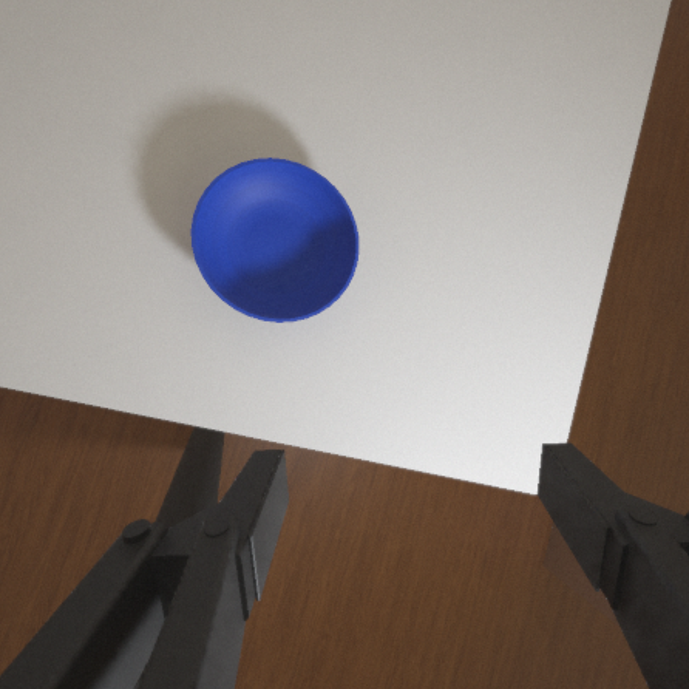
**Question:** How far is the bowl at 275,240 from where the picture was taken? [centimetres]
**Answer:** 35.5

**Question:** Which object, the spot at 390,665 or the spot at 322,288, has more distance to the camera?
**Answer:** spot at 390,665

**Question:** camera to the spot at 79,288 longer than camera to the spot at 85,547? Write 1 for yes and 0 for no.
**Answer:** 0

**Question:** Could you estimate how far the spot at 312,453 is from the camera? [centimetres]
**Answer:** 127.5

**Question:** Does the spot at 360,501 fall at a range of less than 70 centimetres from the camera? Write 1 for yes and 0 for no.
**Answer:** 0

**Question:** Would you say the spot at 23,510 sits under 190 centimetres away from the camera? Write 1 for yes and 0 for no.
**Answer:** 1

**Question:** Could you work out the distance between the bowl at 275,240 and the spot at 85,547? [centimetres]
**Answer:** 117.6

